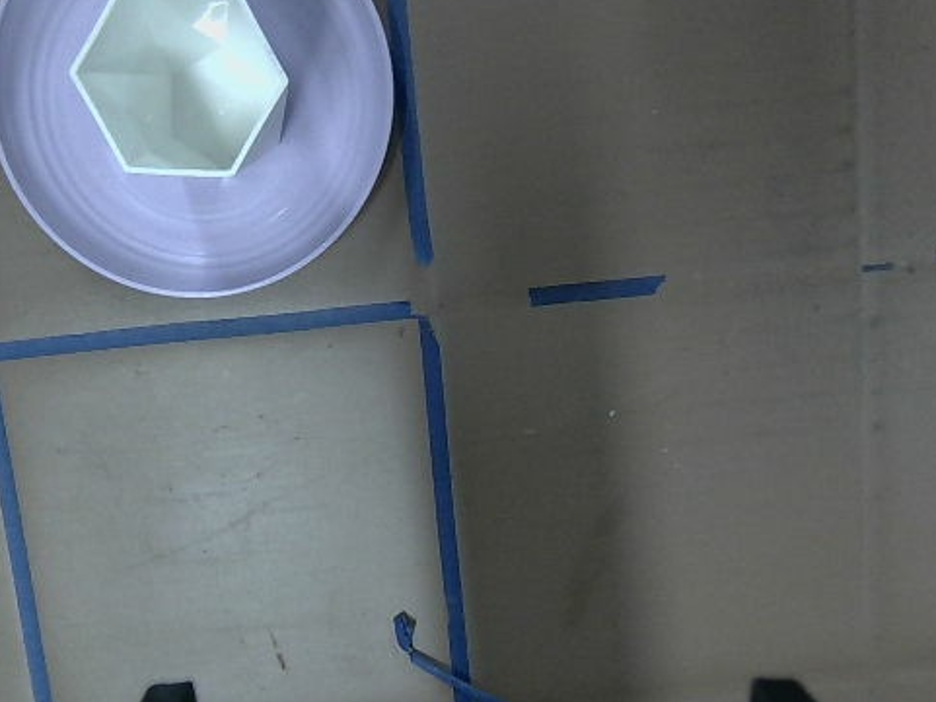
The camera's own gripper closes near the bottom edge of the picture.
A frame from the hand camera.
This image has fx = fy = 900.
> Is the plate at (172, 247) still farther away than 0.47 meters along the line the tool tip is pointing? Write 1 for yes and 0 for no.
0
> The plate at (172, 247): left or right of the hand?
Left, I think.
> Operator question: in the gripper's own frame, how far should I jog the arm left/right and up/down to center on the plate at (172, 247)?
It's 0.136 meters to the left and 0.087 meters up in the gripper's frame.
